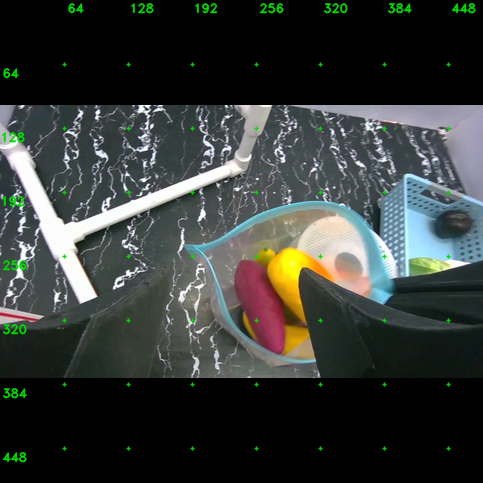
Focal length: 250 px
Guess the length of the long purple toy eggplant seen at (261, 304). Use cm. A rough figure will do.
about 11 centimetres
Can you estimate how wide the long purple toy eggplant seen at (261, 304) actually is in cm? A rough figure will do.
about 4 centimetres
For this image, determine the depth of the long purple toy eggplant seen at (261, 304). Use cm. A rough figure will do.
about 27 centimetres
